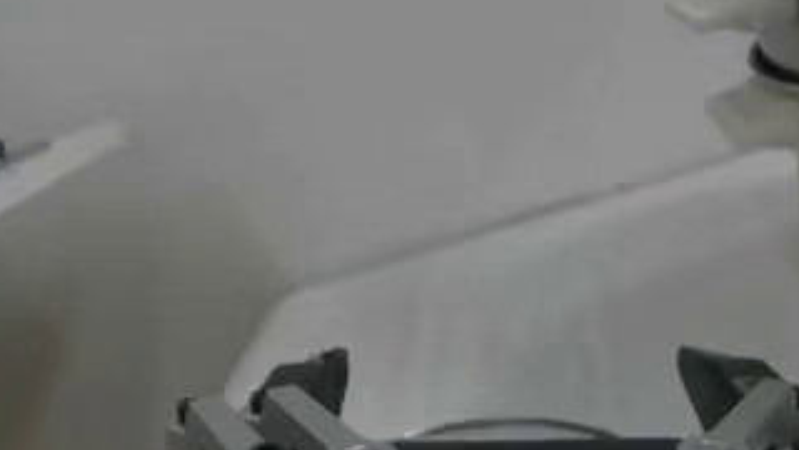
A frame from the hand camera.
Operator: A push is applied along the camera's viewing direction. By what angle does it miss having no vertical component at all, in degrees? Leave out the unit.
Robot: 17
